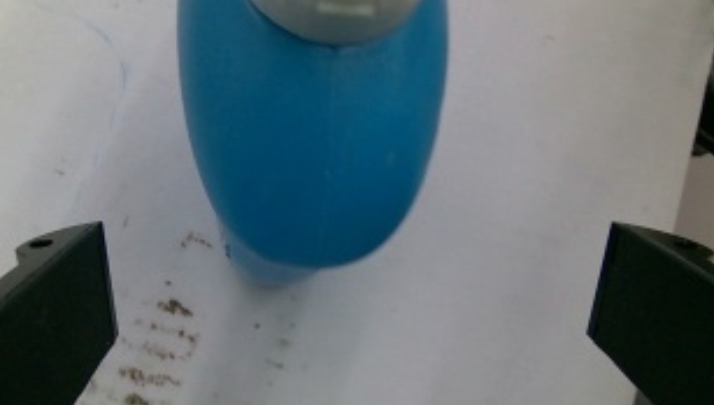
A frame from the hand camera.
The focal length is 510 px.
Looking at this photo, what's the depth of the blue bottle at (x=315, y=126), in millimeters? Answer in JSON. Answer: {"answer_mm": 86}
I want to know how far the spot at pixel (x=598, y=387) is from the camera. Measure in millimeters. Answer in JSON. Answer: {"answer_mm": 268}
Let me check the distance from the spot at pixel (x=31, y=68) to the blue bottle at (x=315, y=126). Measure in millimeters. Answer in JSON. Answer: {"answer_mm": 218}
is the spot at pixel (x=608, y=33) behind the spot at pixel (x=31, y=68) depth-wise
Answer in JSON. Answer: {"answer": true}
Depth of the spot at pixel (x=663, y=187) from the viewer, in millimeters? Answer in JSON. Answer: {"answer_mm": 299}
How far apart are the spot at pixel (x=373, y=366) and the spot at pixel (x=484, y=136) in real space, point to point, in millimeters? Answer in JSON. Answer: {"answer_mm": 134}
